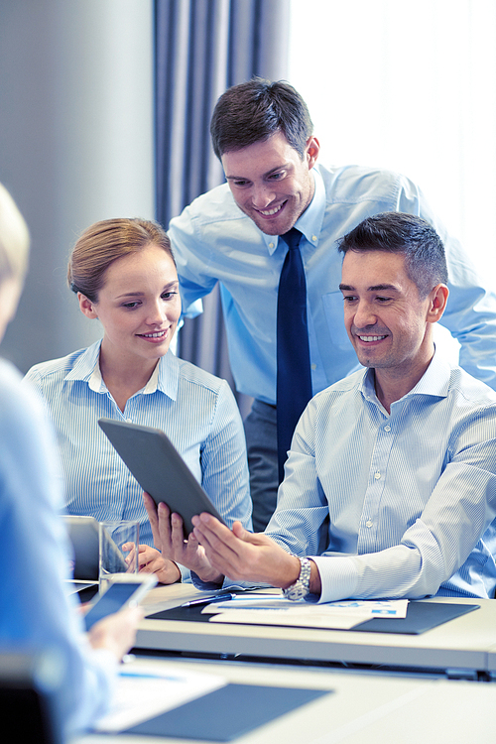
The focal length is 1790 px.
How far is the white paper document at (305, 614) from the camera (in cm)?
237.6
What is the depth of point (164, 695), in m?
1.923
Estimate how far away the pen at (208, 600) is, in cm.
245.6
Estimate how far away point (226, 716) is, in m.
1.792
